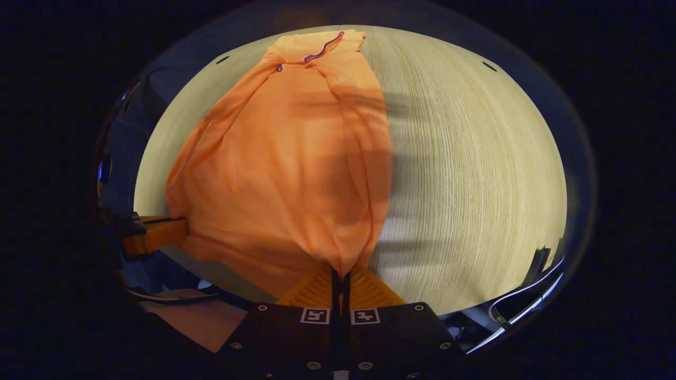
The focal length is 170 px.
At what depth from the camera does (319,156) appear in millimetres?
147

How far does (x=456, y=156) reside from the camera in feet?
0.458

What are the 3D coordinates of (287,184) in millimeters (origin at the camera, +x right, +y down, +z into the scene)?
(-46, -10, 147)

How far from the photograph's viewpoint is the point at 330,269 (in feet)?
0.410

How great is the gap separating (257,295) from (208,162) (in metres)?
0.193

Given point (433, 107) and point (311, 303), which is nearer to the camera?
point (311, 303)

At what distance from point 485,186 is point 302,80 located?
0.837ft

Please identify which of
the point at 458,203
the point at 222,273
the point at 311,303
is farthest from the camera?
the point at 222,273

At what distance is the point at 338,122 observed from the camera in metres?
0.151

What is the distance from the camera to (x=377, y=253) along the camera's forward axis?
0.448ft

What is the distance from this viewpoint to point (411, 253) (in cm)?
13.2

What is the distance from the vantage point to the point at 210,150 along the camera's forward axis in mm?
166

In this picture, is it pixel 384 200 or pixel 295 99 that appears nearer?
pixel 384 200

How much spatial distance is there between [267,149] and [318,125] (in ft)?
0.190

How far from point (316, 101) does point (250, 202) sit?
13.8cm

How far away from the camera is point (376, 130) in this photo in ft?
0.465

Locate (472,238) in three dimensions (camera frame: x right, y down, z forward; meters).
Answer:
(0.133, 0.050, 0.124)

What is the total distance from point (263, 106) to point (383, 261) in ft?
0.762

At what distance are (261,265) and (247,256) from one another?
18mm

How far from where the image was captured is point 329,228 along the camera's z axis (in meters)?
0.137

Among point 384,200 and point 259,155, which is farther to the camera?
point 259,155

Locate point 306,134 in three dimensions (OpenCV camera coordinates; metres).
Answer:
(-0.032, -0.065, 0.152)

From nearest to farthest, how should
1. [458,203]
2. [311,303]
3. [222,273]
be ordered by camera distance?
[311,303]
[458,203]
[222,273]
